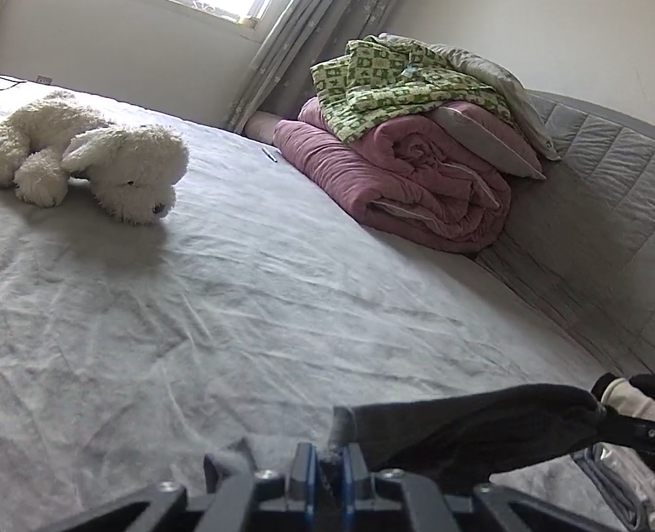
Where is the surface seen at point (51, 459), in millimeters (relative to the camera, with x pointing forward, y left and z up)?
(189, 143, -93)

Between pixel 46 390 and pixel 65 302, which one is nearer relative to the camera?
pixel 46 390

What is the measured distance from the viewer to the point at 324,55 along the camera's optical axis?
7.709 feet

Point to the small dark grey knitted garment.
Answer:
(480, 435)

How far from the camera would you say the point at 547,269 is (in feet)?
3.710

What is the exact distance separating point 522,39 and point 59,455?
6.471 ft

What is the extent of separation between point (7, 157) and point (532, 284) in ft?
3.830

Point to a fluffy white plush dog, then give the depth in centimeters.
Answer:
[87,157], 44.1 centimeters

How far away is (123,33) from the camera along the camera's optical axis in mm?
2001

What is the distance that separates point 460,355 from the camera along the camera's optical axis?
1.932 ft

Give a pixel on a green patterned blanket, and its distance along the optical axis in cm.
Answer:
[394,86], 118.6 cm

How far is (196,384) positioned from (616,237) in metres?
1.097

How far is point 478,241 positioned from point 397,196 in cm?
33.1

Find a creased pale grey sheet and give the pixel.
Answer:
(100, 307)

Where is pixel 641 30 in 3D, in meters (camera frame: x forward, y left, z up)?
(1.142, -1.041, 0.862)

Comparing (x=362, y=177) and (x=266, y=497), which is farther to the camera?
(x=362, y=177)

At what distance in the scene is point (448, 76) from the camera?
44.47 inches

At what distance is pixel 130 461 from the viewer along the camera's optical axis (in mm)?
215

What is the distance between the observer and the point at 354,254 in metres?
0.782

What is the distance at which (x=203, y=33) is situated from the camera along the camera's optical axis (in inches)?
85.39

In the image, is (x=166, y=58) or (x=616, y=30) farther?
(x=166, y=58)

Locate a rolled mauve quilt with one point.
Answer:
(412,184)
